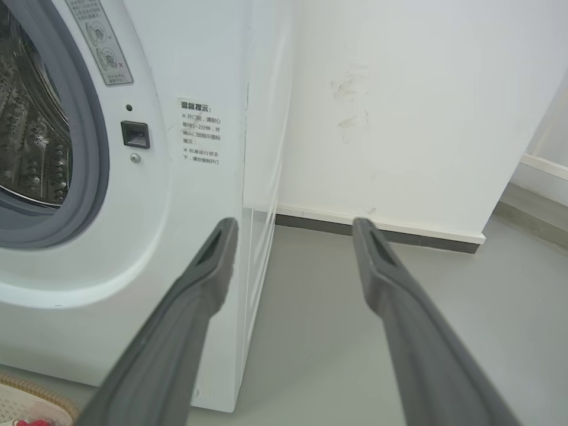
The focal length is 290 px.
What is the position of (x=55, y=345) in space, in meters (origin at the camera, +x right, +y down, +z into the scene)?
(-0.339, 0.197, 0.428)

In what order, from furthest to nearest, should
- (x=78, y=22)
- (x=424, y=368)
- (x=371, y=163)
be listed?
(x=371, y=163) > (x=78, y=22) > (x=424, y=368)

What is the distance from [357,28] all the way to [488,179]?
1.872 feet

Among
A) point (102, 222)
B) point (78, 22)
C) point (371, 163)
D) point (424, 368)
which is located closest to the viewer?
point (424, 368)

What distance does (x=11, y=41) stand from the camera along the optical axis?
1.830 feet

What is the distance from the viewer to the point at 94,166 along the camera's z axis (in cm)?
27.6

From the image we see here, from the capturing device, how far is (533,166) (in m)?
1.250

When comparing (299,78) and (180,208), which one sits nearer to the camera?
(180,208)

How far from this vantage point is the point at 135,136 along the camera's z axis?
25.8 cm

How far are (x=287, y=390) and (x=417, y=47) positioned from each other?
0.817 meters

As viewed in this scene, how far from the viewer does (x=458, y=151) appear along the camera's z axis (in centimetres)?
80.3

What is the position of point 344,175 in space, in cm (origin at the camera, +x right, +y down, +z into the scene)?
(18.5, -11.5, 88.2)

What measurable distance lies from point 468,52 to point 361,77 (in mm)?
260

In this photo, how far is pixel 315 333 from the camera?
661 millimetres

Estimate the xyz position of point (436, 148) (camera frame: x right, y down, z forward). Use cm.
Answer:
(43.0, -18.2, 80.6)

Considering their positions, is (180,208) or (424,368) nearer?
(424,368)

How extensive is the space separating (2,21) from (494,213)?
5.420ft

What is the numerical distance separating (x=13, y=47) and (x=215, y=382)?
74.3 centimetres

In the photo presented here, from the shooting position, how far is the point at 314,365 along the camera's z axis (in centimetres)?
59.7

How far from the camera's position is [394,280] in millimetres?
83

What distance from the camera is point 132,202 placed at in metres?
0.296

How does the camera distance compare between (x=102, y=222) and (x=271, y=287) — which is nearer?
(x=102, y=222)

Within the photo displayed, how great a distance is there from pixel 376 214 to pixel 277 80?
64.9 centimetres
